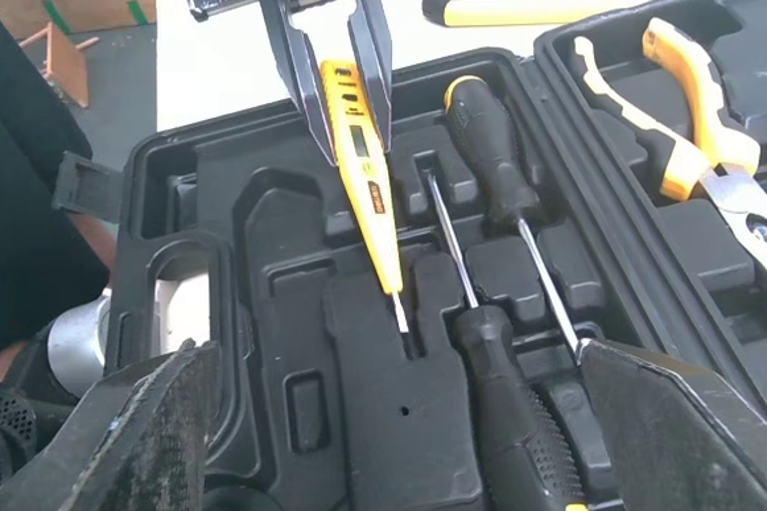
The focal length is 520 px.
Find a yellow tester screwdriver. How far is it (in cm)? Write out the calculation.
Position in the image: (359, 152)
Edges: (350, 200), (390, 192)
Size in pixels = √((390 − 350)² + (200 − 192)²) = 41 px
True size ≈ 1.6 cm
Distance from the camera = focal length × true size / size in pixels = 520 × 1.6 / 41 = 20.3 cm
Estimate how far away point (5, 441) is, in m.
0.26
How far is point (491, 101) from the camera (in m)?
0.22
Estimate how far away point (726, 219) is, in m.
0.18
